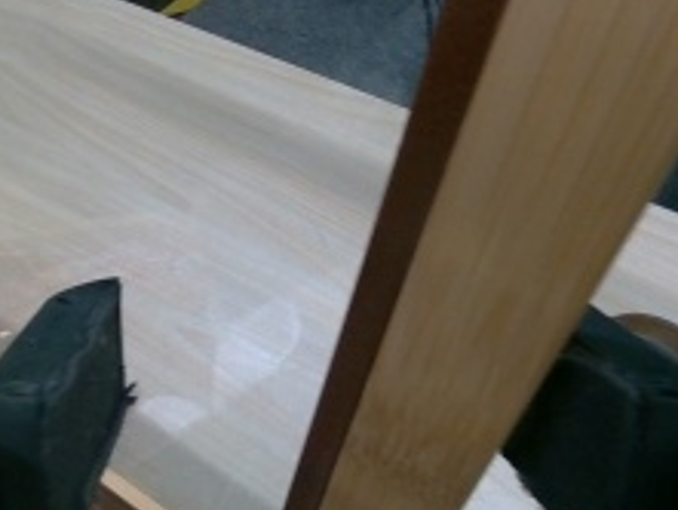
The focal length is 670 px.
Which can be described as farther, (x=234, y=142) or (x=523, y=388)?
(x=234, y=142)

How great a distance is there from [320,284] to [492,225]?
0.747ft

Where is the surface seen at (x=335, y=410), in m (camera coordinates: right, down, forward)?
(-0.001, 0.022, 0.094)

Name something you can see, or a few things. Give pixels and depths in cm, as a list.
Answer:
- upright lid (455, 265): 7.4 cm

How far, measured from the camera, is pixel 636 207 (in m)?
0.07

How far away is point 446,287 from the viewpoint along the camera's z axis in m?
0.07

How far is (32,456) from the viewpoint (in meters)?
0.07

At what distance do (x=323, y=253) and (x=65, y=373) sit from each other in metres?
0.24

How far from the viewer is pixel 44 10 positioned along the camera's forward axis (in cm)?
40.9

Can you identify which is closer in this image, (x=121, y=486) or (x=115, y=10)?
(x=121, y=486)

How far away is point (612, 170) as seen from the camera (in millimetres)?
65

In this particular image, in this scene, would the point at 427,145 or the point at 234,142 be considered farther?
the point at 234,142

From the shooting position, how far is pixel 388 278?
7.7cm

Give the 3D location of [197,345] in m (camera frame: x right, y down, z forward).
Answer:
(-0.060, 0.038, 0.275)

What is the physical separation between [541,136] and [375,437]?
0.05 m

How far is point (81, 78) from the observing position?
0.37m

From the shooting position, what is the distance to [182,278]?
29.4cm

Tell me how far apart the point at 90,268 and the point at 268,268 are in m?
0.08
